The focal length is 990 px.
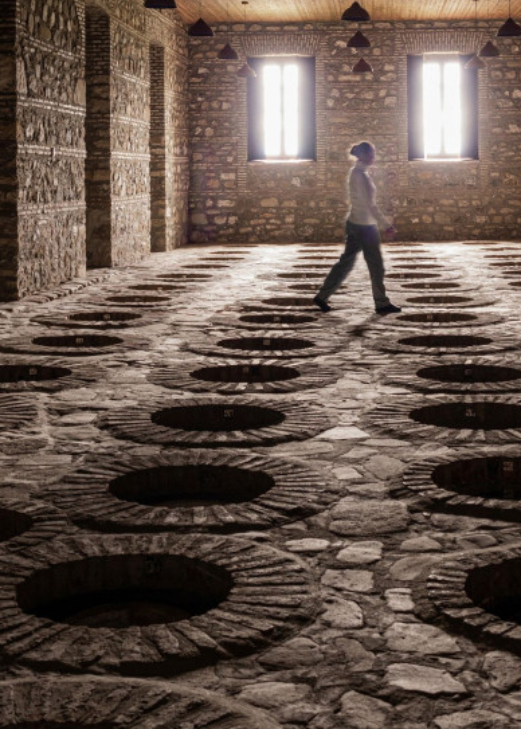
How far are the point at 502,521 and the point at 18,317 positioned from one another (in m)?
6.60

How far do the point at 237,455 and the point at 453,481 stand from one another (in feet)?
3.07

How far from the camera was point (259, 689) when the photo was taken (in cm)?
243

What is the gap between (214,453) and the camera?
4.41m

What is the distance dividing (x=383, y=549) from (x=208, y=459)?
1.22m

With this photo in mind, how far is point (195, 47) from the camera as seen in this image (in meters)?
19.3

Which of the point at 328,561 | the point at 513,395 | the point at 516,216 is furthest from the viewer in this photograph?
the point at 516,216

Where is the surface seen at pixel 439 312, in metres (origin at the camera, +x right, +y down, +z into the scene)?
(1.62, -0.47, 8.84)

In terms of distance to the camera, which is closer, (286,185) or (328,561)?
(328,561)

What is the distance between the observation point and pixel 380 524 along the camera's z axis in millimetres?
3526

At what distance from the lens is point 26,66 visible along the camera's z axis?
418 inches

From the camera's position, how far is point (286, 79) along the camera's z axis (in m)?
19.4

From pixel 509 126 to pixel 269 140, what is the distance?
189 inches

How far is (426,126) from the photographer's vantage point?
760 inches

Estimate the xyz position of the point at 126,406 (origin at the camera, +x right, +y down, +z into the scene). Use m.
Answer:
(-0.72, 0.22, 5.45)

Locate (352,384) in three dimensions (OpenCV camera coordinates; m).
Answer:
(0.54, 0.12, 5.86)

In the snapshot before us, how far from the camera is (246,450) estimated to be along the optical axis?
4.45 m

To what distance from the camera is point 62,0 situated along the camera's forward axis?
38.3ft

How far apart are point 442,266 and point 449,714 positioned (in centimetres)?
1172

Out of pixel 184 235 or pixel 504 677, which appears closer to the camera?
pixel 504 677

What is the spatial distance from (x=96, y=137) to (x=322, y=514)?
36.2ft

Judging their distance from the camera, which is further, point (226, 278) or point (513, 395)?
point (226, 278)

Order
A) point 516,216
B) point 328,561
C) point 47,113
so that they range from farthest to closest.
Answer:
1. point 516,216
2. point 47,113
3. point 328,561
